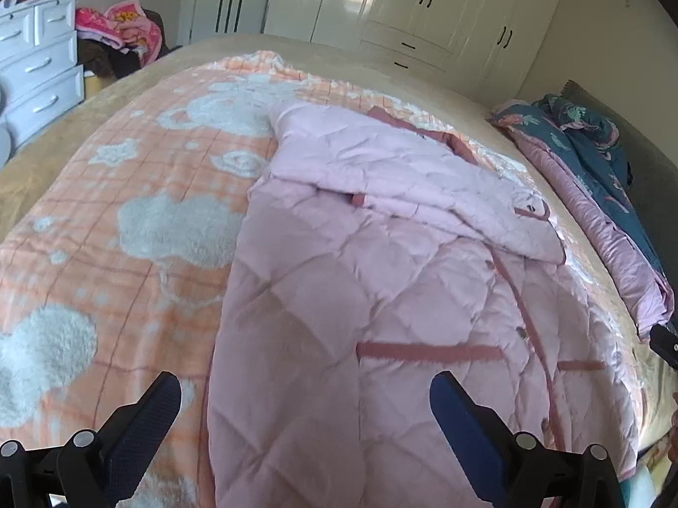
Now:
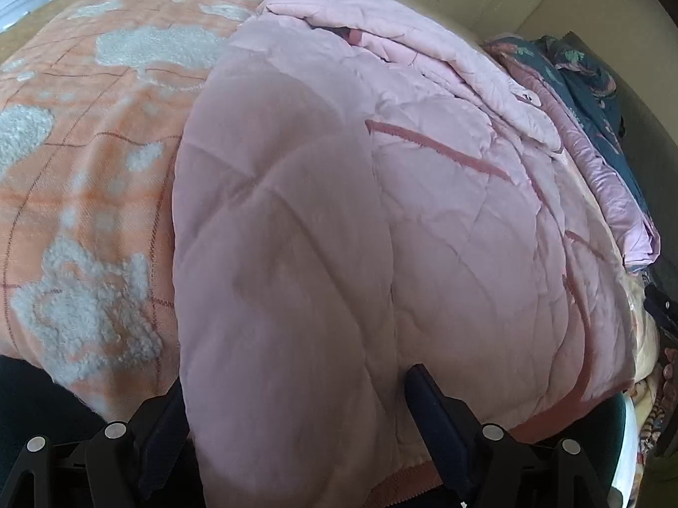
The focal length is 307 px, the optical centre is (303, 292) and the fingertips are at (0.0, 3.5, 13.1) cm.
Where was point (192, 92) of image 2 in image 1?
[210, 308]
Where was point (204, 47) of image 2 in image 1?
[218, 230]
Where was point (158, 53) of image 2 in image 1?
[176, 242]
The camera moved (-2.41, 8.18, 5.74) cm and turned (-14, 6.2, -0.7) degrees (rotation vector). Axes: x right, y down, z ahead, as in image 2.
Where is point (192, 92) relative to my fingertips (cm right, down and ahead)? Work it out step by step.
Match in image 1: (210, 308)
Lens distortion: too large to triangulate
Depth by eye ≈ 15.0 cm
Right of the camera ≈ -6.8 cm
Down from the camera ≈ -12.3 cm
From the fingertips = (right, down, depth) - fingertips = (-6.8, -12.3, 15.0) - (0.0, 3.5, 13.1) = (-6.8, -15.8, 1.9) cm
Between the fingers? no
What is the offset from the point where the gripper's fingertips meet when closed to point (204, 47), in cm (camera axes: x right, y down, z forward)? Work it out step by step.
Match in image 1: (218, 230)
Lens distortion: too large to triangulate
Depth by eye ≈ 18.1 cm
Right of the camera ≈ -8.1 cm
Down from the camera ≈ -20.1 cm
From the fingertips = (right, down, depth) - fingertips = (-8.1, -20.1, 18.1) - (0.0, 3.5, 13.1) = (-8.1, -23.6, 5.0) cm
Between the fingers? no
